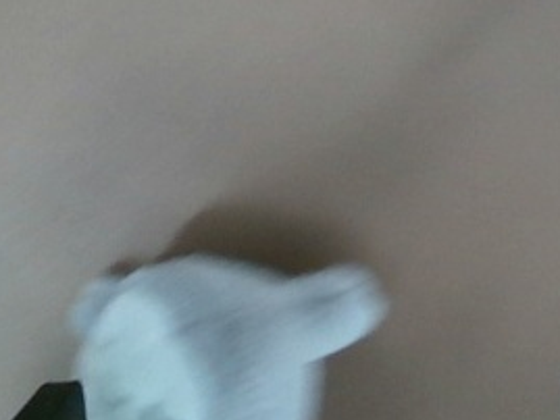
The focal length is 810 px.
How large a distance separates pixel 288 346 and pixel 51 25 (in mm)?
140

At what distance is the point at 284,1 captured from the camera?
280 mm

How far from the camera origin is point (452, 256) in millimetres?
305

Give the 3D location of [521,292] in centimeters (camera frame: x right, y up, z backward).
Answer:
(9.2, -3.1, -30.6)

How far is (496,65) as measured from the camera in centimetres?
27.8

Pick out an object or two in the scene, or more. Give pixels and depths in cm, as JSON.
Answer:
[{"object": "toy", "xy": [207, 408], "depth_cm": 26.2}]

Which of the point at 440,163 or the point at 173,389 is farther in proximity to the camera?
the point at 440,163

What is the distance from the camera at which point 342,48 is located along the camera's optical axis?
11.13 inches

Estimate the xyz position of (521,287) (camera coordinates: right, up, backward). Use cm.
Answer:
(9.2, -3.0, -30.6)

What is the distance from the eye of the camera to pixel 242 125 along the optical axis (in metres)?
0.30

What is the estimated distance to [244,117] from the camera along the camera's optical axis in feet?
0.97

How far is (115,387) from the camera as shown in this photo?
0.28 metres

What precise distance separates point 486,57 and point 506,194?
5.2cm

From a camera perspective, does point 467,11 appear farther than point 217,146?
No

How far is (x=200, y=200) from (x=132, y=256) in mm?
35

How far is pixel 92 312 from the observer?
322 millimetres

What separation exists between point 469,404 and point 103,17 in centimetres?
20.4

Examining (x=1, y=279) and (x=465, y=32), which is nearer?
(x=465, y=32)
